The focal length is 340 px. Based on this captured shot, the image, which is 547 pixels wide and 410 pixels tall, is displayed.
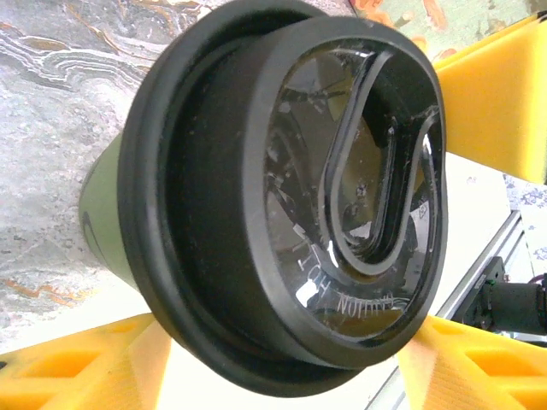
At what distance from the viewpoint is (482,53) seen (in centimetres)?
7.7

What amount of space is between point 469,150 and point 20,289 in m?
0.159

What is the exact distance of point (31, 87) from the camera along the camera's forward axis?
0.136 m

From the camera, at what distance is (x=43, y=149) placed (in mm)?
136

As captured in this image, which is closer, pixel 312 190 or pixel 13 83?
pixel 312 190

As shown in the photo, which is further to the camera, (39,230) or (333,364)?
(39,230)

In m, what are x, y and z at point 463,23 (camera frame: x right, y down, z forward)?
(0.161, -0.158, 0.287)

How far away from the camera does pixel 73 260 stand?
0.139 m

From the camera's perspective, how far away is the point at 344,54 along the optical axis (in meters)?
0.068

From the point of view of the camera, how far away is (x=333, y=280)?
67 mm

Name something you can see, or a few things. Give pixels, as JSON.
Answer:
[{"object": "lid", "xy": [282, 196]}]

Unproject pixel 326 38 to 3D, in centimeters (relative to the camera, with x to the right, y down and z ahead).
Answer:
(0.9, -3.1, 6.3)

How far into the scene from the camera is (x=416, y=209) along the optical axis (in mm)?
86

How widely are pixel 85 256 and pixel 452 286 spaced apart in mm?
396

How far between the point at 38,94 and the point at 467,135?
0.160 meters

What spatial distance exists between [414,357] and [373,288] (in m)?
0.024

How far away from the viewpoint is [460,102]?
8.4 cm
